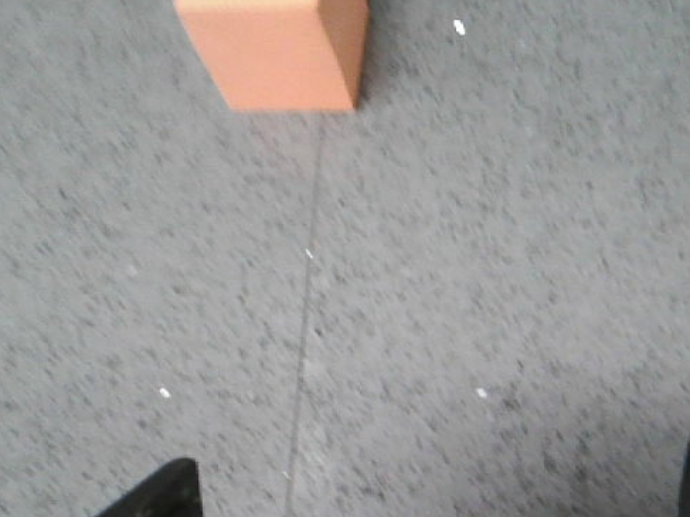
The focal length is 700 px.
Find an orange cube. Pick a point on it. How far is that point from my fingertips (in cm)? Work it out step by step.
Where the fingertips would meet: pixel (446, 500), depth ≈ 11.7 cm
Orange cube: pixel (281, 48), depth ≈ 29.1 cm
Ahead = object depth - fingertip depth = 29.1 - 11.7 = 17.4 cm
Right of the fingertips ≈ -6.4 cm
Down from the fingertips ≈ -14.0 cm
Straight-line distance = √(ahead² + right² + down²) = √(17.4² + (-6.4)² + (-14.0)²) = 23.2 cm
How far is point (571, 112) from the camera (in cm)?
31.5
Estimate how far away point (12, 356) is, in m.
0.295
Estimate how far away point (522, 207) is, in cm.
29.8
